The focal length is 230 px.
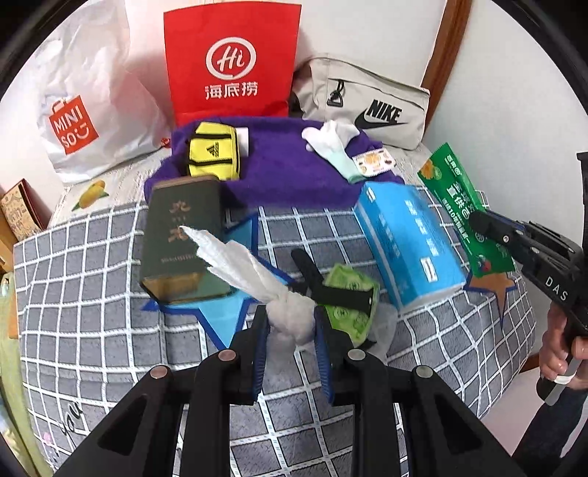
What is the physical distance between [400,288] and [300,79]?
1.500ft

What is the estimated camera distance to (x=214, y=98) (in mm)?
324

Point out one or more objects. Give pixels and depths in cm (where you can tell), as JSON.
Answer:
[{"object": "bunched white tissue", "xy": [257, 279], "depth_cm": 12.5}, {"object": "dark box", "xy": [180, 235]}]

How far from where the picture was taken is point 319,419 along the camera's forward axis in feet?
0.54

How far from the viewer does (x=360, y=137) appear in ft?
1.25

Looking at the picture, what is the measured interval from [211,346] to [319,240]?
0.558 feet

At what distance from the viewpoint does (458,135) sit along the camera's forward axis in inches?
18.93

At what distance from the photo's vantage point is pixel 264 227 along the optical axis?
0.27 metres

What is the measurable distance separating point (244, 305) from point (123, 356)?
0.14 m

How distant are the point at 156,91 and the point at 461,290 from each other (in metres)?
0.63

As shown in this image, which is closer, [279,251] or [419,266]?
[419,266]

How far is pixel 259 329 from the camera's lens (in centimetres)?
9.3

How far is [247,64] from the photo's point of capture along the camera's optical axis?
0.28 metres

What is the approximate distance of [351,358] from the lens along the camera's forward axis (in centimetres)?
7.2

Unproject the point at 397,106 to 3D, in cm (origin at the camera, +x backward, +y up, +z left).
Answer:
(-37.8, 32.9, -23.5)

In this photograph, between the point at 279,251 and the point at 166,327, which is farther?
the point at 279,251

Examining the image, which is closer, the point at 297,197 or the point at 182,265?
the point at 182,265

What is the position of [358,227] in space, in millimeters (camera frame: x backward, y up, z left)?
(-293, 37, -91)
